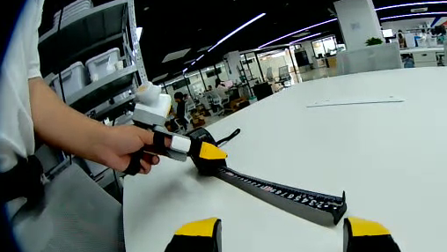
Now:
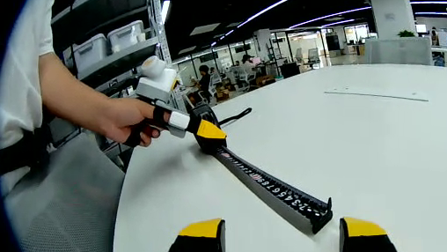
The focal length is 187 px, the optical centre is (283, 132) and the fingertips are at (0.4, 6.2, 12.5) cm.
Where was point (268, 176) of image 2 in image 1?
[279, 186]
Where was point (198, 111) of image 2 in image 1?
[196, 134]
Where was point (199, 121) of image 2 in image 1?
[200, 143]
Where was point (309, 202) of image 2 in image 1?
[324, 200]
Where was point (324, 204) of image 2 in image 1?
[338, 198]
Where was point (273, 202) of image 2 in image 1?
[290, 207]
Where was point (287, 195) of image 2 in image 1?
[302, 198]
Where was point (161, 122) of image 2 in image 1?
[161, 148]
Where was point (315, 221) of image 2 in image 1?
[335, 213]
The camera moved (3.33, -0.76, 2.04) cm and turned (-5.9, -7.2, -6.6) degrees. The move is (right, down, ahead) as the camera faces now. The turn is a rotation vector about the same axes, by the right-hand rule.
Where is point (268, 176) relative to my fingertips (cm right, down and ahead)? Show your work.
Same point in image 1: (279, 186)
Lens distortion: small
With the camera's turn undone = (279, 186) rotated by (5.9, 7.2, 6.6) degrees = (297, 166)
Shift in x = 297 − 268 = 29 px
Pixels from centre = 297 − 283 = 14 px
Depth = (focal length × move right − pixels from centre × move ahead) ÷ shift = (187 × 3.33 − 14 × 2.04) ÷ 29 = (622.71 − 28.56) ÷ 29 = 594.15 ÷ 29 = 20.5 cm
Right of the camera ≈ -1.7 cm
Down from the camera ≈ 5.0 cm
From the fingertips = (right, down, depth) − fingertips = (-1.7, 5.0, 20.5) − (0.4, 6.2, 12.5) = (-2.1, -1.2, 8.0) cm
If I closed now, would that point be between the fingertips? no
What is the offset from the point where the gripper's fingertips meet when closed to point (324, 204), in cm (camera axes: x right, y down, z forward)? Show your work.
Same point in image 1: (338, 198)
Lens distortion: small
With the camera's turn undone = (338, 198) rotated by (5.9, 7.2, 6.6) degrees = (355, 187)
Shift in x = 355 − 324 = 31 px
Pixels from centre = 355 − 283 = 72 px
Depth = (focal length × move right − pixels from centre × move ahead) ÷ shift = (187 × 3.33 − 72 × 2.04) ÷ 31 = (622.71 − 146.88) ÷ 31 = 475.83 ÷ 31 = 15.3 cm
Right of the camera ≈ 3.6 cm
Down from the camera ≈ 6.5 cm
From the fingertips = (right, down, depth) − fingertips = (3.6, 6.5, 15.3) − (0.4, 6.2, 12.5) = (3.2, 0.3, 2.8) cm
If I closed now, would that point be between the fingertips? no
